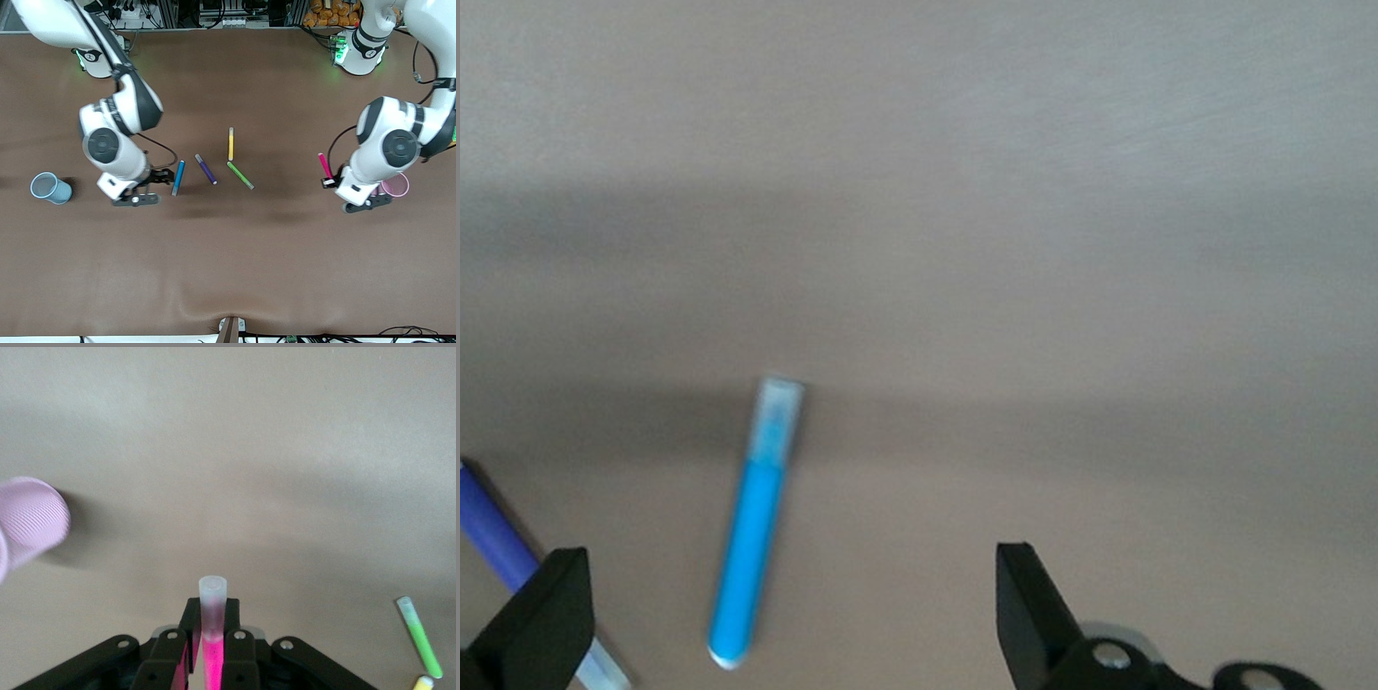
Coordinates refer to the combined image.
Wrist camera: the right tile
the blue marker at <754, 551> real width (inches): 0.7
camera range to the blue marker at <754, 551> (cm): 28.6
